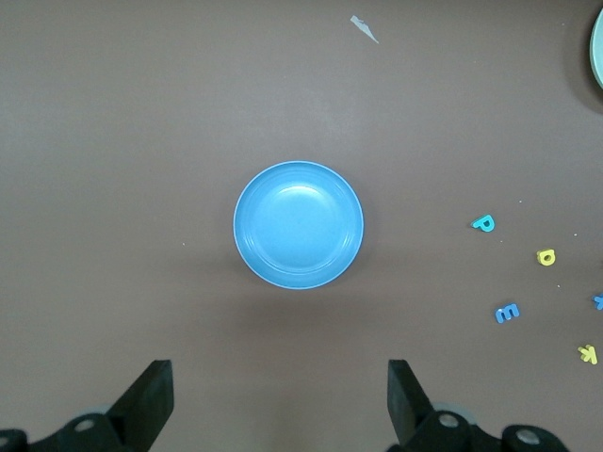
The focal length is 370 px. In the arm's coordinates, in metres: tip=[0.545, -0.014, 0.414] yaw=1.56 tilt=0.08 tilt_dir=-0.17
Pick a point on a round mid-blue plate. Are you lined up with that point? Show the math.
Round mid-blue plate: at (298, 226)
Spot straight below the gripper: (301, 224)
Gap right in the image ≈ -0.005 m
Gap up in the image ≈ -0.003 m
Image right, in the arm's axes = (cos(yaw), sin(yaw)) = (cos(1.56), sin(1.56)) = (0.011, 1.000)
Image up, in the arm's axes = (-sin(yaw), cos(yaw)) = (-1.000, 0.011)
Move = gap right × image right + gap up × image up = -0.005 × (0.011, 1.000) + (-0.003) × (-1.000, 0.011) = (0.003, -0.005) m
New position = tip + move = (0.545, -0.014) + (0.003, -0.005) = (0.548, -0.019) m
Distance to move = √(0.003² + (-0.005)²) = 0.006 m
Lined up (within 0.02 m)? 0.006 < 0.02, so yes
